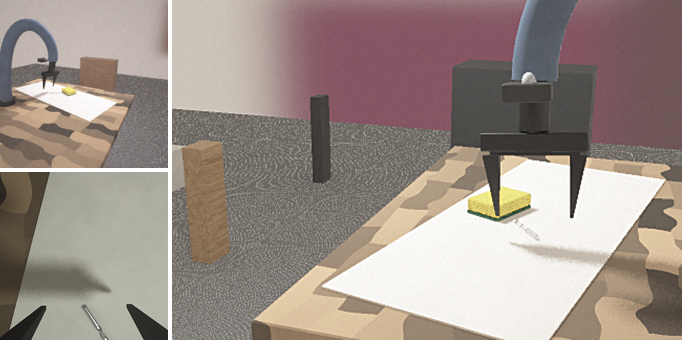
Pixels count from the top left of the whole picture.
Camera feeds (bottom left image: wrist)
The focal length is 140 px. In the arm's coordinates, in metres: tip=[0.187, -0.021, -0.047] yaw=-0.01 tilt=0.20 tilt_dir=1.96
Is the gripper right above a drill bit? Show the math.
Drill bit: at (95, 322)
Where the gripper would land: (88, 298)
Error right in the image ≈ 0.009 m
Error up in the image ≈ -0.031 m
Image right, in the arm's axes = (cos(yaw), sin(yaw)) = (cos(-0.01), sin(-0.01)) = (1.000, -0.010)
Image up, in the arm's axes = (-sin(yaw), cos(yaw)) = (0.010, 1.000)
Move = error right × image right + error up × image up = 0.009 × (1.000, -0.010) + (-0.031) × (0.010, 1.000) = (0.009, -0.031) m
New position = tip + move = (0.187, -0.021) + (0.009, -0.031) = (0.196, -0.052) m
Distance to move = √(0.009² + (-0.031)²) = 0.032 m
Lined up (within 0.02 m)? 0.032 ≥ 0.02, so no
